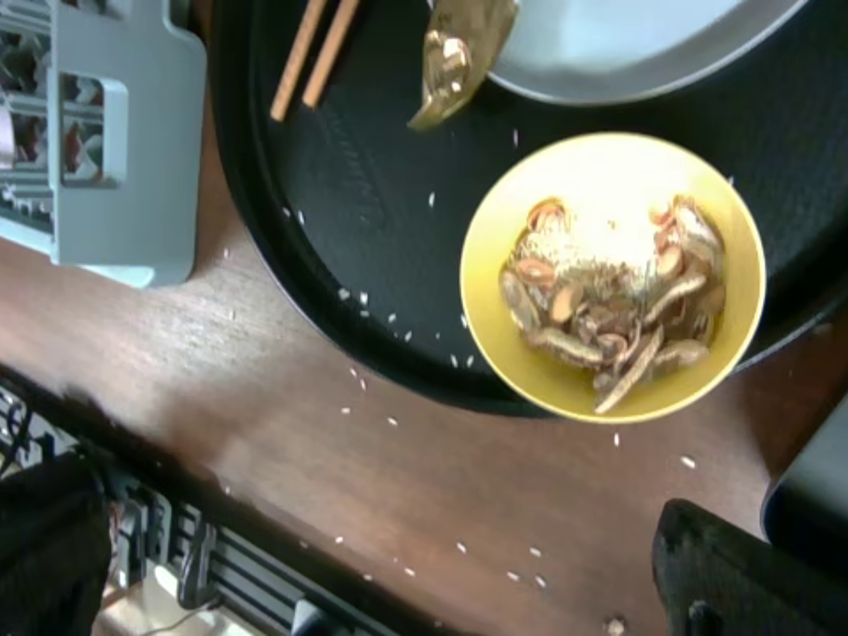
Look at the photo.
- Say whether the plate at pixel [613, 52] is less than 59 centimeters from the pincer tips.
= yes
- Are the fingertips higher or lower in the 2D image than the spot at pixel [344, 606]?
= higher
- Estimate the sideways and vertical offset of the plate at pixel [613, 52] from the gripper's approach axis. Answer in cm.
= right: 10.5, then up: 7.3
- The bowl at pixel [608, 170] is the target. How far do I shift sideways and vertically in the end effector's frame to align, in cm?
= right: 10.1, then up: 2.5
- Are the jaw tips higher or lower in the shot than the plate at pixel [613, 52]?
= lower
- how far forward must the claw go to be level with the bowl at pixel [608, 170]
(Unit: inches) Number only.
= 7.4
